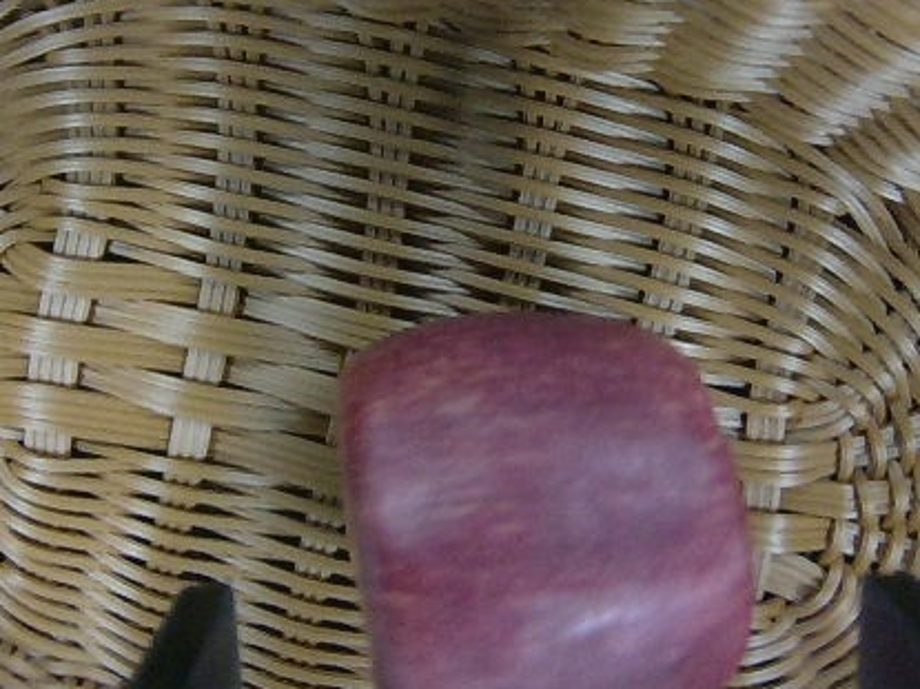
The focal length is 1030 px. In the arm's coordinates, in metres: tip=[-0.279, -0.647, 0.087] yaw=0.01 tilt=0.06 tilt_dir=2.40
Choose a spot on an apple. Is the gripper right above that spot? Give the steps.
Apple: at (546, 515)
Going straight down, the gripper lands at: (540, 583)
Error right in the picture ≈ 0.001 m
Error up in the picture ≈ 0.009 m
Picture right, in the arm's axes = (cos(yaw), sin(yaw)) = (cos(0.01), sin(0.01)) = (1.000, 0.010)
Picture up, in the arm's axes = (-sin(yaw), cos(yaw)) = (-0.010, 1.000)
Move = error right × picture right + error up × picture up = 0.001 × (1.000, 0.010) + 0.009 × (-0.010, 1.000) = (0.001, 0.009) m
New position = tip + move = (-0.279, -0.647) + (0.001, 0.009) = (-0.278, -0.638) m
Distance to move = √(0.001² + 0.009²) = 0.009 m
Lined up (within 0.02 m)? 0.009 < 0.02, so yes
